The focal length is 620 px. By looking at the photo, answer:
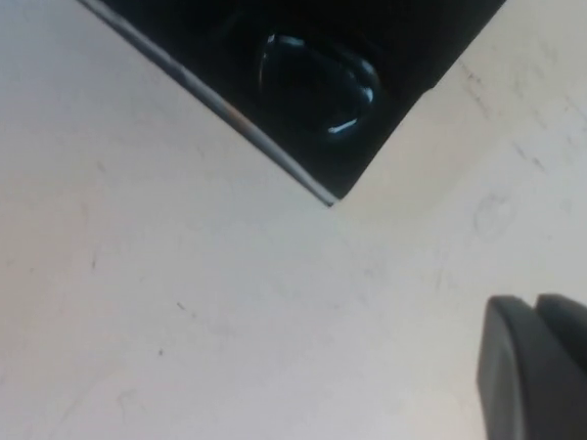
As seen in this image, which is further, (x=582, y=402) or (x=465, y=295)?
(x=465, y=295)

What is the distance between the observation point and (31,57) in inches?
12.07

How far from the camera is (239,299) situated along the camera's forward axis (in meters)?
0.318

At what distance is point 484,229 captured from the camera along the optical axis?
0.327 metres

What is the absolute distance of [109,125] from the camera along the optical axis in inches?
12.22

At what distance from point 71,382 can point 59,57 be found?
6.31 inches

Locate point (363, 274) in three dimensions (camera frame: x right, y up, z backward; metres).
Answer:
(0.037, -0.029, -0.323)

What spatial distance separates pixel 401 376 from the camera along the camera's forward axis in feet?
1.067

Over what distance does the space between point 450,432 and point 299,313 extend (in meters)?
0.103

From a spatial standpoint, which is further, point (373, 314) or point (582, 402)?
point (373, 314)

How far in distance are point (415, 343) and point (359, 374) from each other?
0.034 m

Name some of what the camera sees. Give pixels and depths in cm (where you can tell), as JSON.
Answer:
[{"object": "case", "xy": [229, 118], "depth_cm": 30.1}, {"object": "glasses", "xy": [317, 86]}]

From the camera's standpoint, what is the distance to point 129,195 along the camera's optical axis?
1.024ft

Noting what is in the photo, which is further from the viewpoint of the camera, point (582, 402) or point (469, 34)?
point (469, 34)

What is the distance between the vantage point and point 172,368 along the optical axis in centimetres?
31.6

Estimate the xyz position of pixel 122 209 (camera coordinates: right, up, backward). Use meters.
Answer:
(-0.086, 0.005, -0.312)

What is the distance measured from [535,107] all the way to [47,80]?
24.8cm

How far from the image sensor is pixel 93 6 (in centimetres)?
30.3
